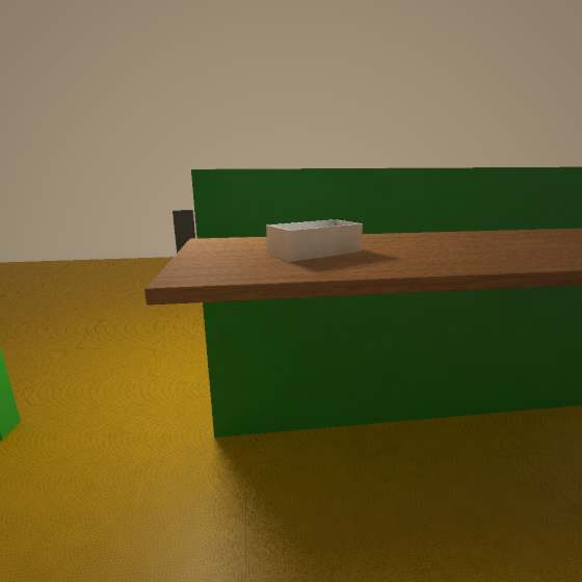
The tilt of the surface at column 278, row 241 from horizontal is 90°.
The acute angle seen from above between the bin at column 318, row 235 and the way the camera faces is 59°.
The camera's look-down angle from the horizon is 18°.
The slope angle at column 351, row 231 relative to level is 89°.
